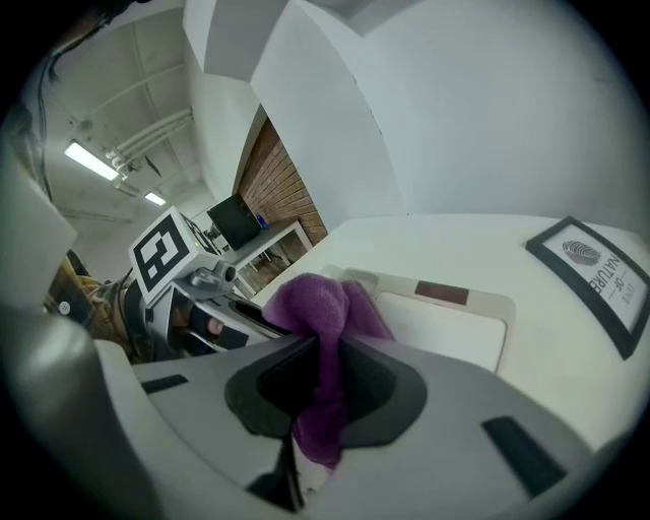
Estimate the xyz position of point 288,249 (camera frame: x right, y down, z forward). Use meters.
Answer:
(-0.551, -0.114, 2.104)

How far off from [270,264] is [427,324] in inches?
123.97

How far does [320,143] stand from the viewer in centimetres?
41.9

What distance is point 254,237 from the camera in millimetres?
1595

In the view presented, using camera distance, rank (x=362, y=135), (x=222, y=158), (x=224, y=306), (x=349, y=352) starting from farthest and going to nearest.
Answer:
(x=222, y=158), (x=362, y=135), (x=224, y=306), (x=349, y=352)

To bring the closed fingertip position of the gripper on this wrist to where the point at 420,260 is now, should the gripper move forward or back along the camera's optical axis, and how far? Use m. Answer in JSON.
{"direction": "forward", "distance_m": 0.126}

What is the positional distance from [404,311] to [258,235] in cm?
170.6

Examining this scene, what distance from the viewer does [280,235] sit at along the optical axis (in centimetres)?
121.3

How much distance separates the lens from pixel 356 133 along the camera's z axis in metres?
0.321

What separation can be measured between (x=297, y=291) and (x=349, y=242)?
30.5 centimetres

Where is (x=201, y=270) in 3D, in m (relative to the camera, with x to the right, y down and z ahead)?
(-0.117, 0.012, 0.118)

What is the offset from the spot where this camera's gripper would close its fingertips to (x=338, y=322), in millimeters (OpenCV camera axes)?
(14, -8, -4)

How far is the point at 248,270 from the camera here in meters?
3.343

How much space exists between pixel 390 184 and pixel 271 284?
407 mm

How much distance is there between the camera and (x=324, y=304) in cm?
10.6

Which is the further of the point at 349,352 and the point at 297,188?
the point at 297,188

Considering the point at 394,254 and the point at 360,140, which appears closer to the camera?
the point at 394,254

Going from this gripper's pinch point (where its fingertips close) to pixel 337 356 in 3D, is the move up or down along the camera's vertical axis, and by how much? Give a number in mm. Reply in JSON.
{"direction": "down", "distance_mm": 19}

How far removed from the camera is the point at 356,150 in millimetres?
356

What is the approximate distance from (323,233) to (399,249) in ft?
3.109

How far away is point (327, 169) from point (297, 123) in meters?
0.195

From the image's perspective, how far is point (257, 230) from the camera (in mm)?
1622

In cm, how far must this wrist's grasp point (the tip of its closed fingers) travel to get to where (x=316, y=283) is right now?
3.4

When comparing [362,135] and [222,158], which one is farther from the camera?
[222,158]

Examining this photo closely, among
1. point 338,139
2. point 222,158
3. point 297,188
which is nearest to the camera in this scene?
point 338,139

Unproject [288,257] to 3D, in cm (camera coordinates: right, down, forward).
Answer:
(-62.2, -0.1, 237.9)

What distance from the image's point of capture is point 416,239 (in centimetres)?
28.1
